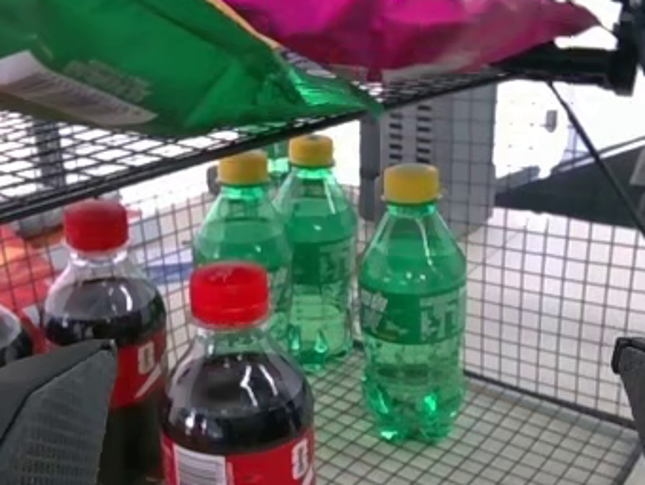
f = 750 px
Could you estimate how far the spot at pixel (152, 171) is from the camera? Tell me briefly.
Depth: 20.3 cm.
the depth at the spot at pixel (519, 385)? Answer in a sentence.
I'd say 48.7 cm.
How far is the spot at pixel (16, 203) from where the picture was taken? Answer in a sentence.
That's 17.4 cm.
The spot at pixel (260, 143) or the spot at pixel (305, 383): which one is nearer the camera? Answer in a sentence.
The closer one is the spot at pixel (260, 143).
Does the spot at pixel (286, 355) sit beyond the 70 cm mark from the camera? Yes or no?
No
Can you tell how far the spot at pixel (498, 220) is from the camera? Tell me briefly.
Maybe 80.6 cm.
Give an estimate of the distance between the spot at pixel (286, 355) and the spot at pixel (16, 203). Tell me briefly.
Roughly 14.1 cm.
